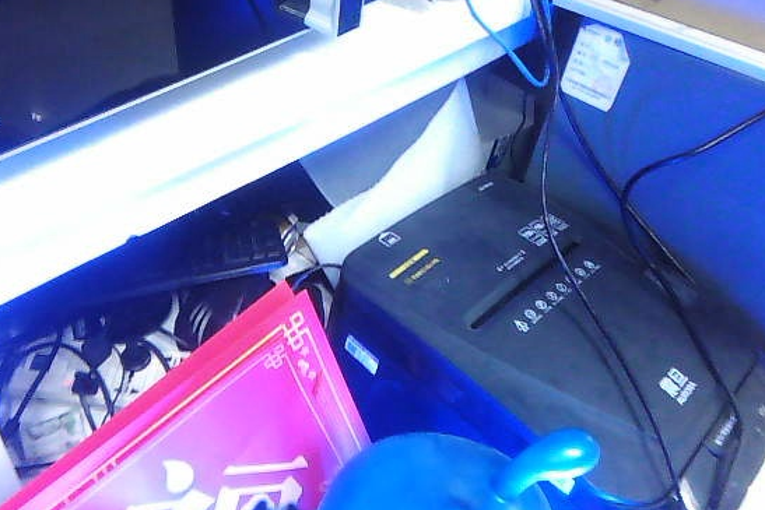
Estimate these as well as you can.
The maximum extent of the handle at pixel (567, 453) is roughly seven centimetres.
